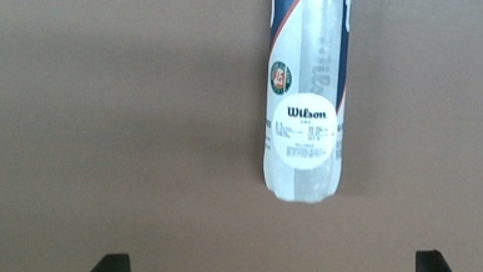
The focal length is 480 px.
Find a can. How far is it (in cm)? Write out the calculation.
Position in the image: (310, 13)
Edge pixels: (267, 84), (344, 89)
Size in the image = √((344 - 267)² + (89 - 84)²) = 77 px
Real size ≈ 7.0 cm
Distance = focal length × real size / size in the image = 480 × 7.0 / 77 = 43.6 cm
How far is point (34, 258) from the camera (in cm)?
54.8
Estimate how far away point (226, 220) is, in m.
0.53
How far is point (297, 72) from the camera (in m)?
0.42
